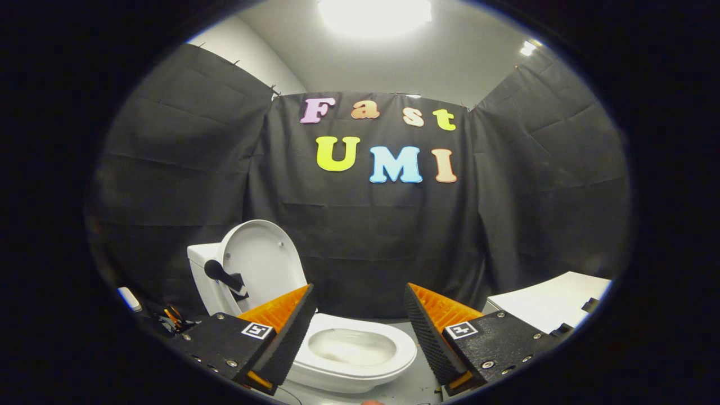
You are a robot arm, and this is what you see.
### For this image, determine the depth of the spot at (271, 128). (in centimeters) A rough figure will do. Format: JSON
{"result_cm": 114}

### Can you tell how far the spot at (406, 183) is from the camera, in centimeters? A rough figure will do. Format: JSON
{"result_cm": 115}

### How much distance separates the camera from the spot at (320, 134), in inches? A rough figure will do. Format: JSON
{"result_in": 49}

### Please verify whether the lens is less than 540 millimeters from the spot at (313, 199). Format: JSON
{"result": false}

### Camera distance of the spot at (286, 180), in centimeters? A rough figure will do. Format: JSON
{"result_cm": 111}

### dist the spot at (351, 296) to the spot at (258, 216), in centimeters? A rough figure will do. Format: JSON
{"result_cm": 80}

